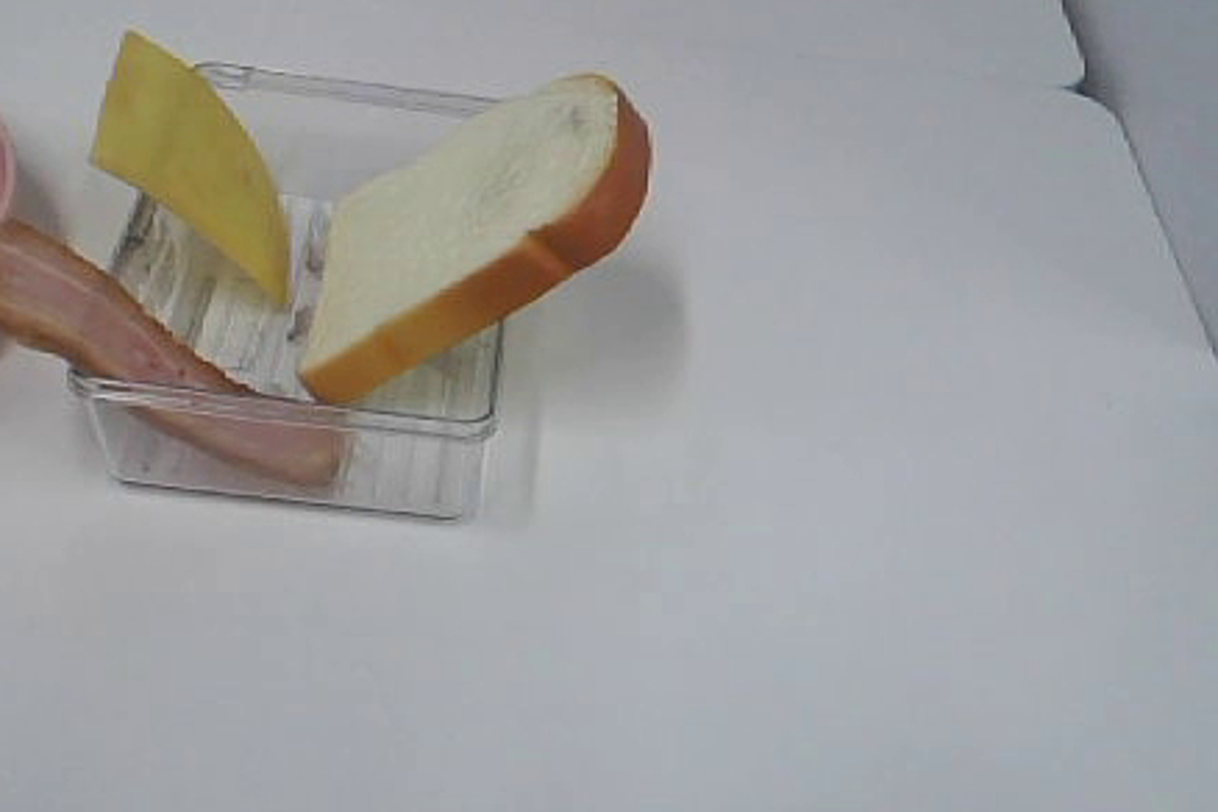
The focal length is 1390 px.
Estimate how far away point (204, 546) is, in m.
0.444
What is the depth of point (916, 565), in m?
0.462
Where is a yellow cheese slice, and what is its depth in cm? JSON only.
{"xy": [171, 137], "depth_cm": 49.1}
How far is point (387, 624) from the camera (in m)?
0.431
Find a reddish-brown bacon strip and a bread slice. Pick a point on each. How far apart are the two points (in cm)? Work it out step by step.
Reddish-brown bacon strip: at (45, 296), depth ≈ 41.5 cm
Bread slice: at (535, 187), depth ≈ 44.4 cm
Gap across the image ≈ 15.1 cm
Depth gap = 44.4 - 41.5 = 2.9 cm
Total distance = √(gap across the image² + depth gap²) = √(15.1² + 2.9²) = 15.4 cm
